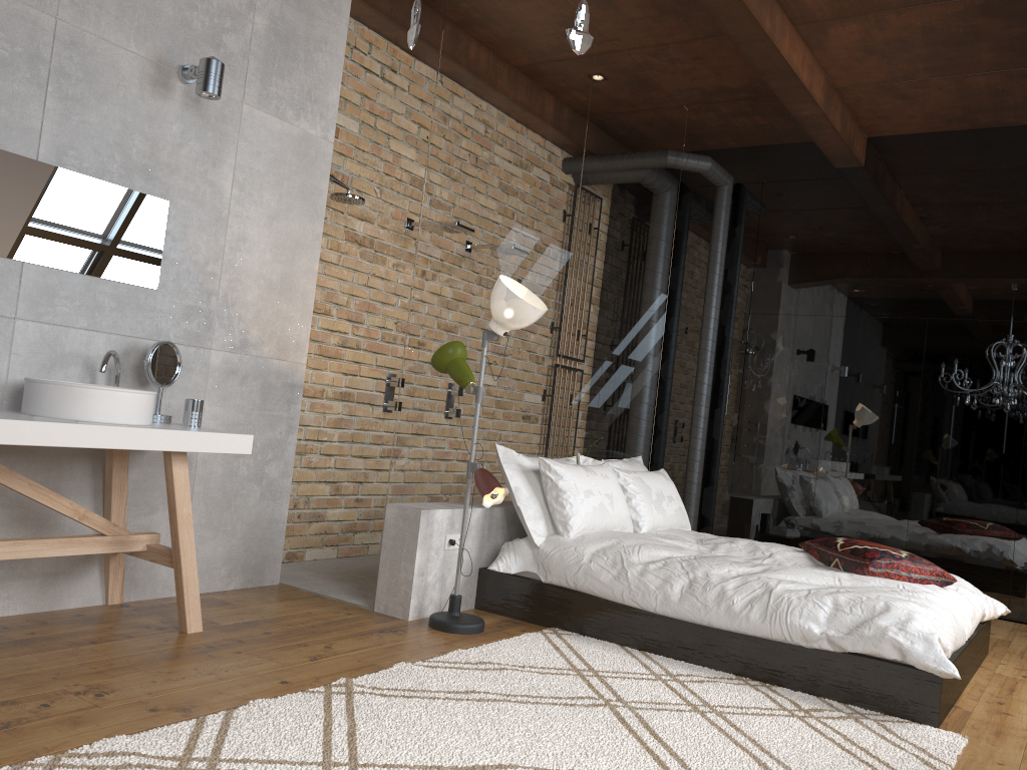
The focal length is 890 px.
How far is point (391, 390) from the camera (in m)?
5.556
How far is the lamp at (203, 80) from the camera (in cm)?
371.3
